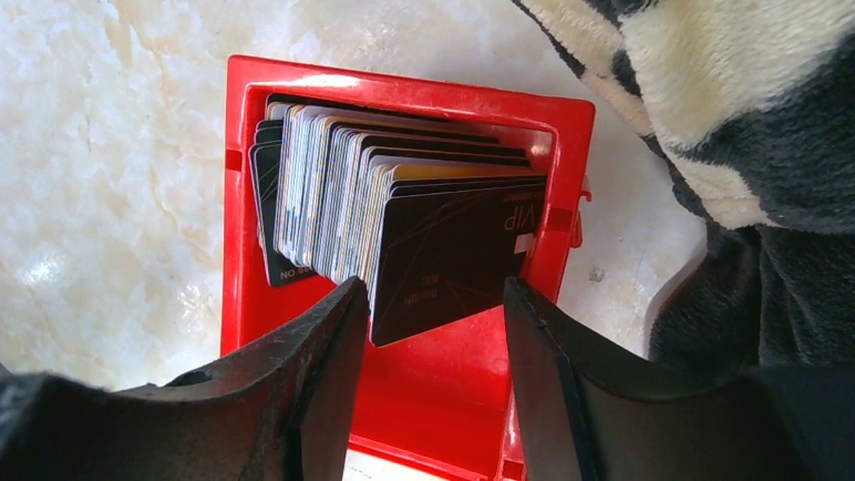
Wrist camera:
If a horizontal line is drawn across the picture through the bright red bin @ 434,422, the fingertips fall above it.
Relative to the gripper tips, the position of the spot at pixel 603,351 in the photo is lower.
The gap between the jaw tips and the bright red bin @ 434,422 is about 11.5 cm.
